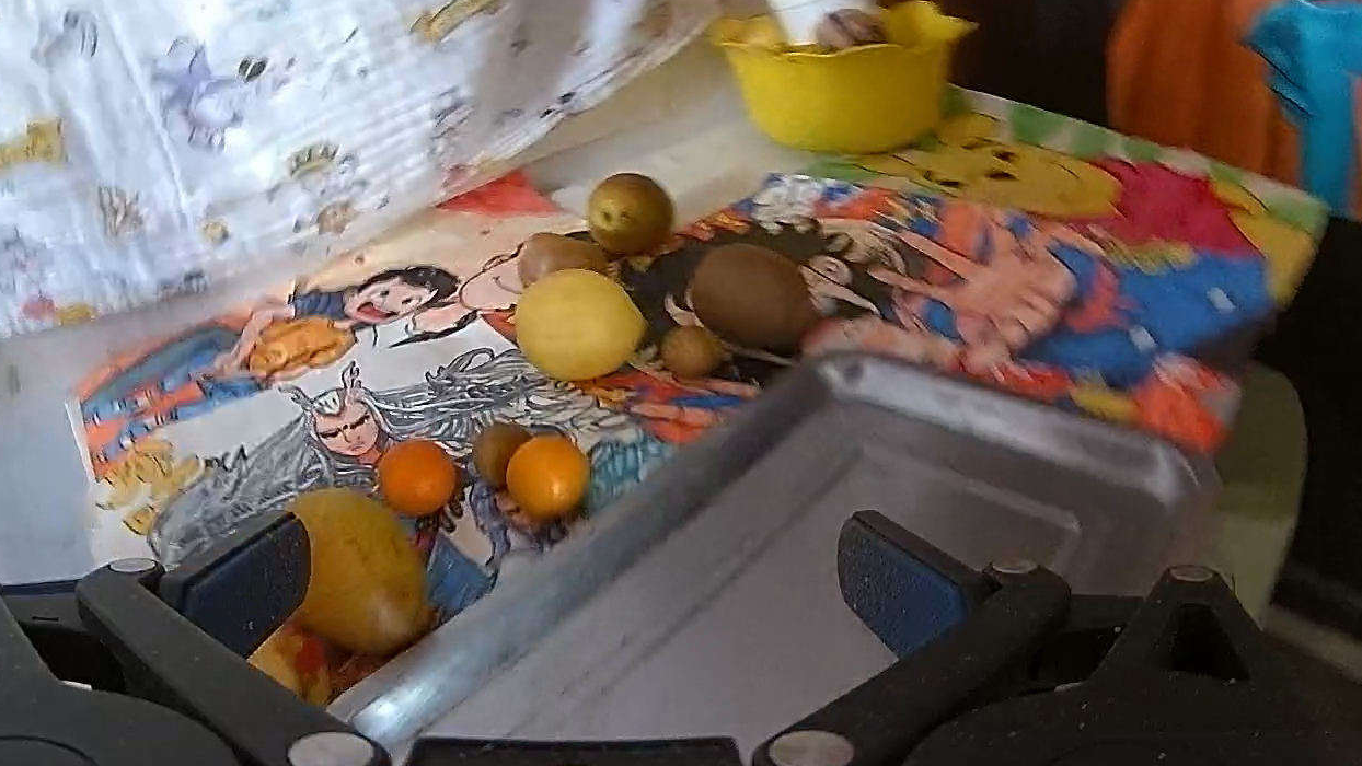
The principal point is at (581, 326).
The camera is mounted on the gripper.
Camera-frame coordinates of the orange skirt (x right, y down, z forward), in cm?

(63.8, -24.9, 64.8)

